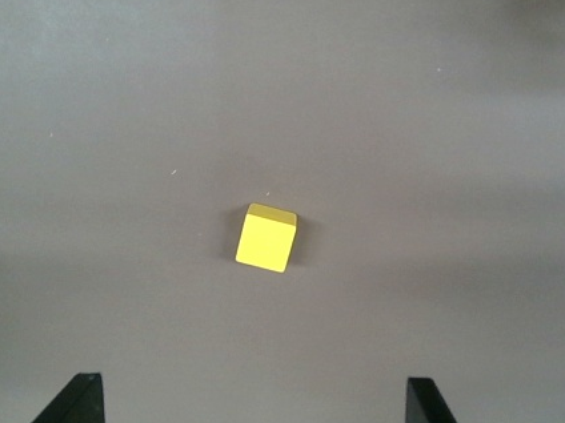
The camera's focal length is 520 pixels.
camera to the block at (x=265, y=236) distance pls
I need it in millimeters. Roughly is fine. Just the number. Answer: 500
What is the direct line distance between the block at (x=265, y=236) and point (x=25, y=182)? I need it in millimeters. Roughly is fine. Just the number. Answer: 263
What's the z-distance of point (x=19, y=327) from the camera? I need it in millimeters. Roughly is fine. Just the number. Answer: 586
How far apart are point (x=16, y=391) and point (x=16, y=19) in real space, point to point? I need it in millimeters. Roughly is fine. Just the number. Answer: 415
Quick one: depth of point (x=257, y=185)? I need it in millimeters. Roughly is fine. Just the number. Answer: 535
In this picture, how far from the camera is point (x=16, y=391)? I need it in millimeters. Roughly is fine. Just the number. Answer: 606
Give me the depth of point (x=331, y=358). I need it in millimeters. Roughly is fine. Just the number. Answer: 579
What depth does the camera see point (x=16, y=19) at? I need it in millimeters. Roughly is fine. Just the number. Answer: 505
